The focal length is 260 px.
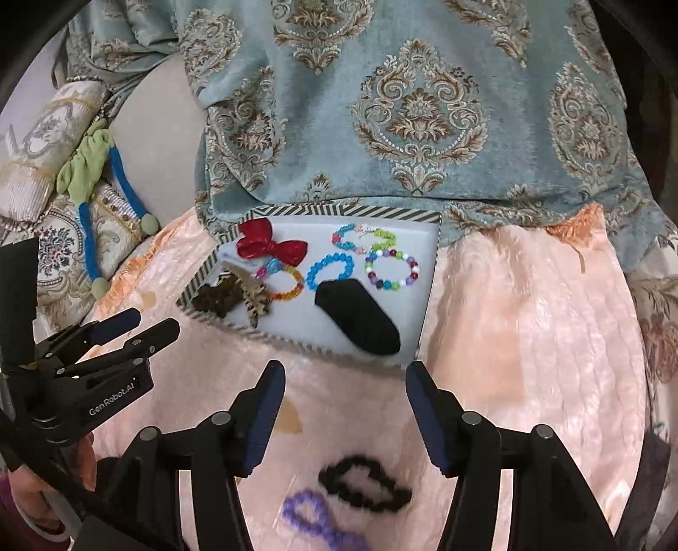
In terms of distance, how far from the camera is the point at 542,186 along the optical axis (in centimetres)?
28.8

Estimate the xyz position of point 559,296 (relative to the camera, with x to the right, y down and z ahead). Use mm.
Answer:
(264, -5, 234)

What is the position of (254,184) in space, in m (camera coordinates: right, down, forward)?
(-0.171, -0.228, 0.457)

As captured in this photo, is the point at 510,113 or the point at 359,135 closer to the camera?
the point at 510,113

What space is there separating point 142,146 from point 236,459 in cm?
85.5

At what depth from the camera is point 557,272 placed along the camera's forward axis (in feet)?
0.821

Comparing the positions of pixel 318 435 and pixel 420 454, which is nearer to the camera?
pixel 420 454

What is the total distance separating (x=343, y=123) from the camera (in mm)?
351

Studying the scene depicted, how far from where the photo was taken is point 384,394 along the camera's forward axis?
0.750ft

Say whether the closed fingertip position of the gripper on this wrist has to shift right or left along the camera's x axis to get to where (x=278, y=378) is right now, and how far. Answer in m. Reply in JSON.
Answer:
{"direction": "left", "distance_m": 0.027}

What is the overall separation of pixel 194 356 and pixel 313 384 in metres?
0.172

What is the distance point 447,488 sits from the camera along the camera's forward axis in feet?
0.511

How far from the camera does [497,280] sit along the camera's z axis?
28.0 cm

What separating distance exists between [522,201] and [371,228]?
25.4 centimetres

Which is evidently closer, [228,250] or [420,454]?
[420,454]

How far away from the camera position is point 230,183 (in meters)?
0.455

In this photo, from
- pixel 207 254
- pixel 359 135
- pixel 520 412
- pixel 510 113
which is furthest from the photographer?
pixel 207 254

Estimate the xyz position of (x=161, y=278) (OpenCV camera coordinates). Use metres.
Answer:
(-0.368, -0.046, 0.443)

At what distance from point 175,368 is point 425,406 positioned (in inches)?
12.85

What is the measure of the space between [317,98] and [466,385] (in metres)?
0.457

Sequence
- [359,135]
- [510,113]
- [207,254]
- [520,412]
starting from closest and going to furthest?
1. [520,412]
2. [510,113]
3. [359,135]
4. [207,254]

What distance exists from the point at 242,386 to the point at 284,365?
0.054 metres

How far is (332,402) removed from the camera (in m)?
0.233

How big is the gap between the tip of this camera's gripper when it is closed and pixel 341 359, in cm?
12.5

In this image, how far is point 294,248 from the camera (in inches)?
14.38

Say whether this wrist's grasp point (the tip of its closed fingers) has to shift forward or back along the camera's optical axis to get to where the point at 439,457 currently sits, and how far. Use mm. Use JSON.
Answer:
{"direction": "back", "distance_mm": 64}

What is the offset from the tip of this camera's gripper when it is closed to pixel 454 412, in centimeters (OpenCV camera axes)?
(3.8, 0.2, -5.2)
